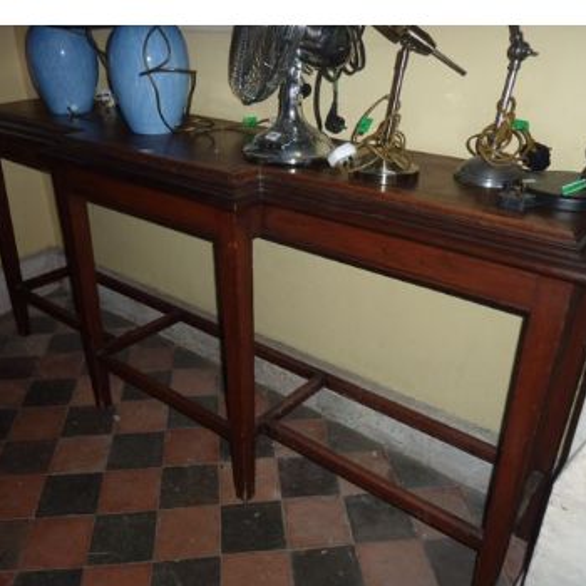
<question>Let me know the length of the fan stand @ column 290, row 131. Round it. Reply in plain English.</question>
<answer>0.3 m or so.</answer>
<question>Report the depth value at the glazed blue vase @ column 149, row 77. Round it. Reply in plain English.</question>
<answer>The glazed blue vase @ column 149, row 77 sits about 2.1 m away.</answer>
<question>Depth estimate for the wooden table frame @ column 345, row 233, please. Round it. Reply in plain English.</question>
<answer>1.8 m.</answer>
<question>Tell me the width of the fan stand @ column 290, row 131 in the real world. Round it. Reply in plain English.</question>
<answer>0.2 m</answer>
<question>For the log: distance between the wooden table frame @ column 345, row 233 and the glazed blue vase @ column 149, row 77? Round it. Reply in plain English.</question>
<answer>Around 0.8 m.</answer>
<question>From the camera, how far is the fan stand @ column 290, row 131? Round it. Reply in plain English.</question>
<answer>About 1.9 m from the camera.</answer>
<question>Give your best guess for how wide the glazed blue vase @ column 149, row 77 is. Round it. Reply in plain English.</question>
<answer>It's about 0.2 m across.</answer>
